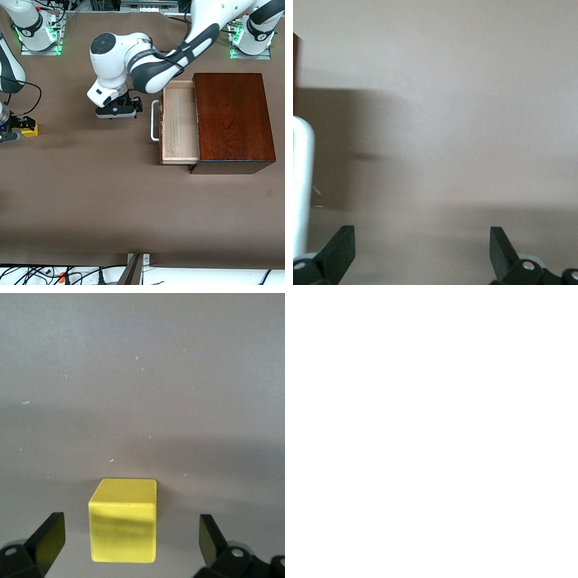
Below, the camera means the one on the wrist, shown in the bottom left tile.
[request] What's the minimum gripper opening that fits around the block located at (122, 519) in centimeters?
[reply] 4.9
